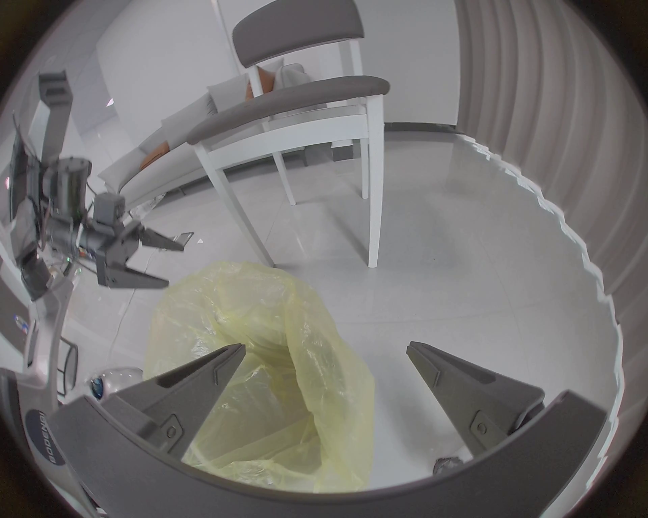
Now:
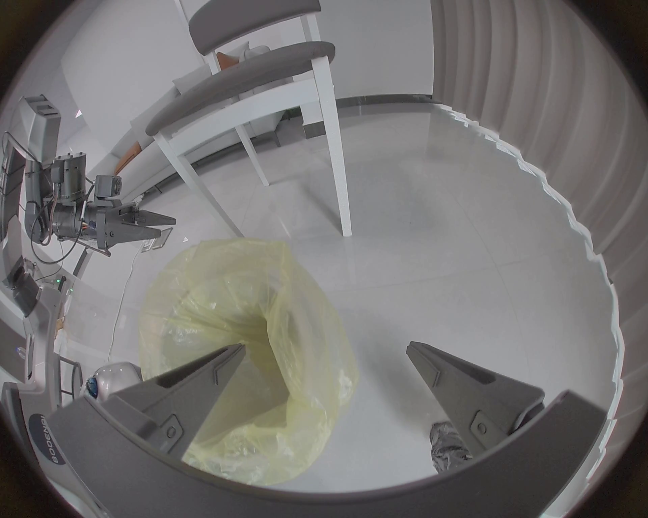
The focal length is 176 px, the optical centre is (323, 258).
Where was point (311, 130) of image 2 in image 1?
[338, 152]
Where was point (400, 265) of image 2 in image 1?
[422, 302]
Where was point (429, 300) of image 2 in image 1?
[447, 339]
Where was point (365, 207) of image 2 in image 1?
[390, 239]
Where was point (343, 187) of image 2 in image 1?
[377, 222]
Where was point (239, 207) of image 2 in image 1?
[263, 222]
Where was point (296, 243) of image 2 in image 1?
[320, 269]
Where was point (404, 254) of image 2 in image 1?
[426, 291]
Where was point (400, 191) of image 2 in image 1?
[425, 226]
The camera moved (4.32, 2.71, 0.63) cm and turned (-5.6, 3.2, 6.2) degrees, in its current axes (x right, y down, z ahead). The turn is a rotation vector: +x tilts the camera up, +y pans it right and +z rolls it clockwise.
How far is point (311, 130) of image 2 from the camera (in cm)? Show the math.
In image 1: (338, 152)
Lens distortion: too large to triangulate
Estimated depth ~ 94.4 cm
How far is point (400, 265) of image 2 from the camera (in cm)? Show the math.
In image 1: (422, 302)
Lens distortion: too large to triangulate
Estimated depth ~ 42.3 cm
